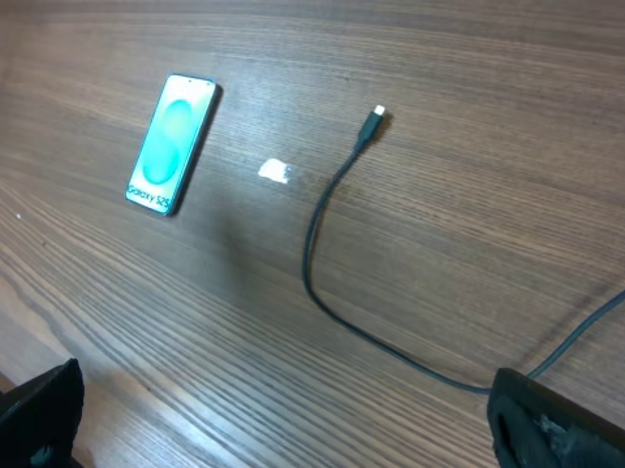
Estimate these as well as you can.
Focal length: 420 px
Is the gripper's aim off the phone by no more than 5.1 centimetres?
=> nope
